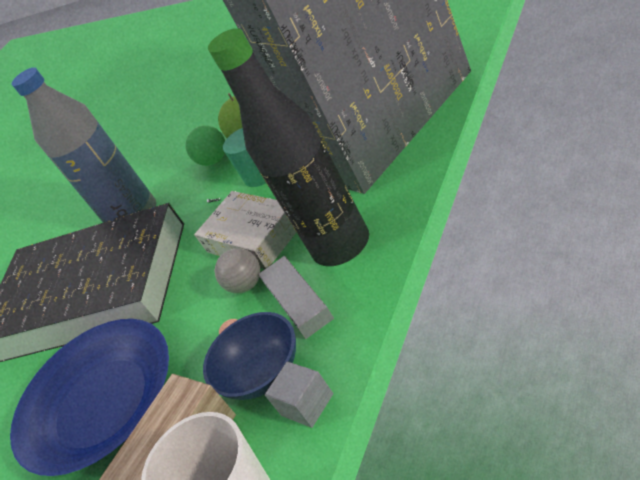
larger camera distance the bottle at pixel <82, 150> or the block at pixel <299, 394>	The bottle
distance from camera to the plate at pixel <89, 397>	735 millimeters
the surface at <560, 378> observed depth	1274 millimeters
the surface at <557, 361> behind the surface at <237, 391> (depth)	639 millimeters
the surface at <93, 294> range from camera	793 millimeters
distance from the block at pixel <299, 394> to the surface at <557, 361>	815 millimeters
